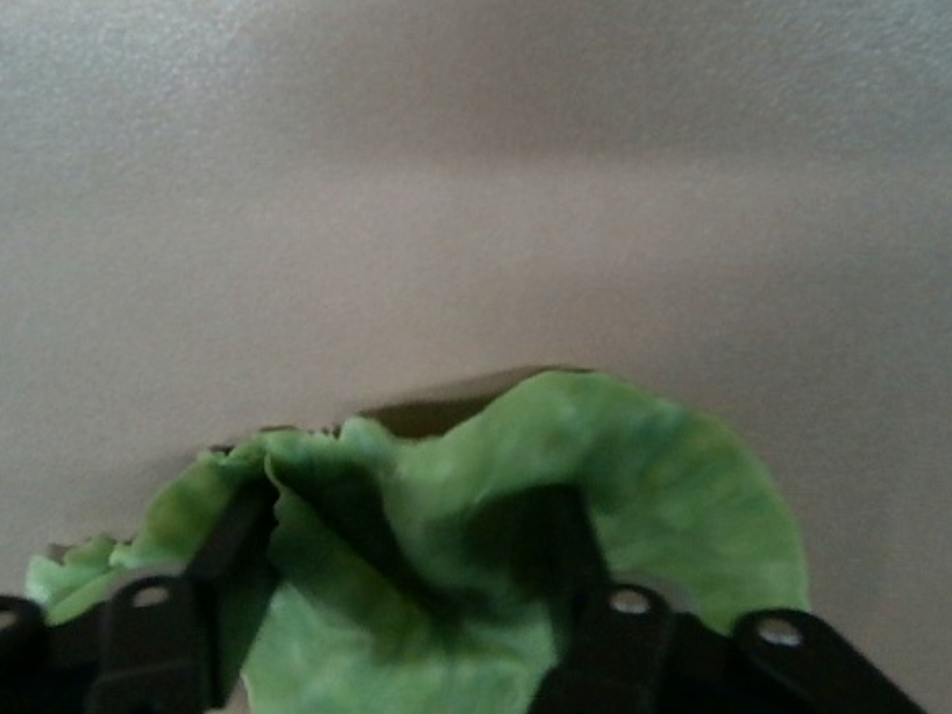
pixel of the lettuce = (659, 490)
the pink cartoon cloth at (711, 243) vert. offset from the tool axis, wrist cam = No pink cartoon cloth in view.
